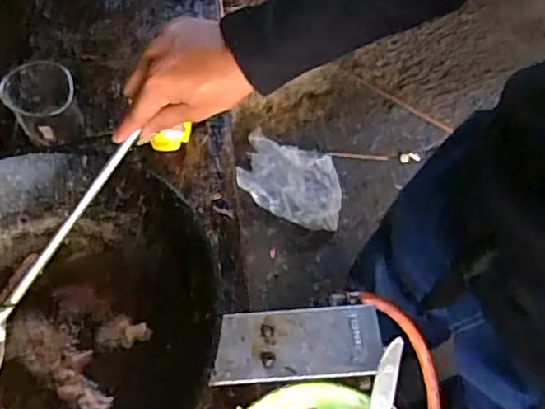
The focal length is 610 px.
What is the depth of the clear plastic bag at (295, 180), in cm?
157.7
